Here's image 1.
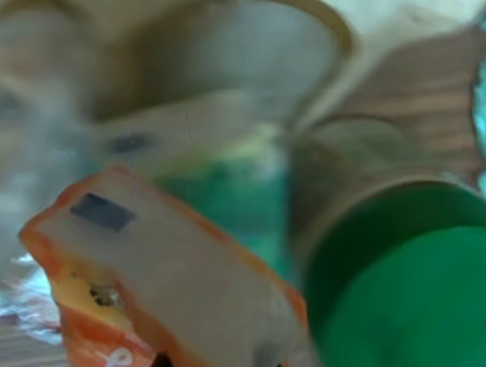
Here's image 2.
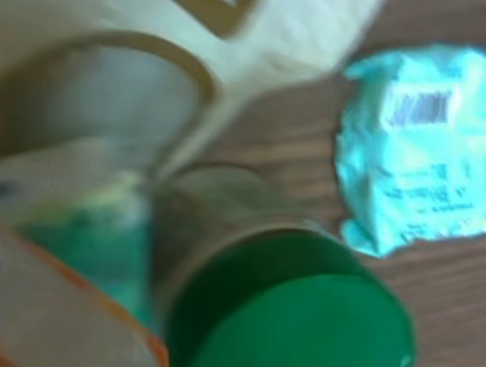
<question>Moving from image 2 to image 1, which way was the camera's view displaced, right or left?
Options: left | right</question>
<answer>left</answer>
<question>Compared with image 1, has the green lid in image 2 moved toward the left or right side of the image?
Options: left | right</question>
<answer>left</answer>
